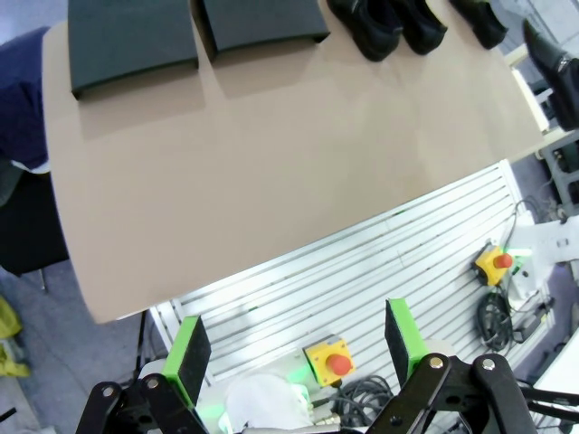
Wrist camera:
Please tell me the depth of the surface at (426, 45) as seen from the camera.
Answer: Approx. 0.632 metres.
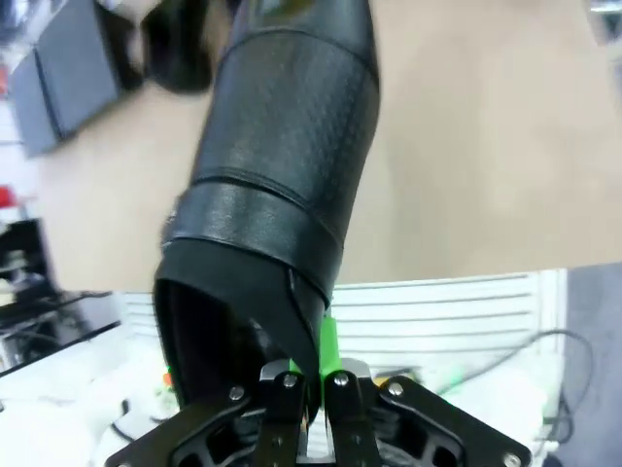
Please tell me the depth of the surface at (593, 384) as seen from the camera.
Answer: Approx. 1.039 metres.
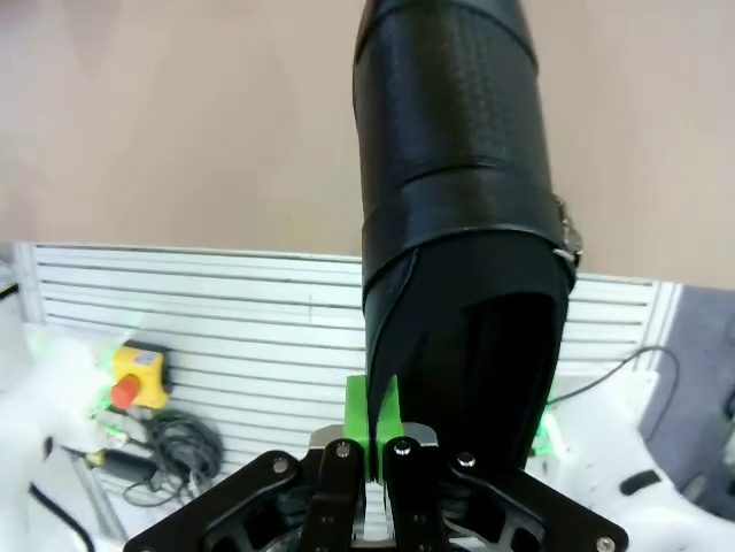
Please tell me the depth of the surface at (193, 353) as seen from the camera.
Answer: Approx. 0.567 metres.
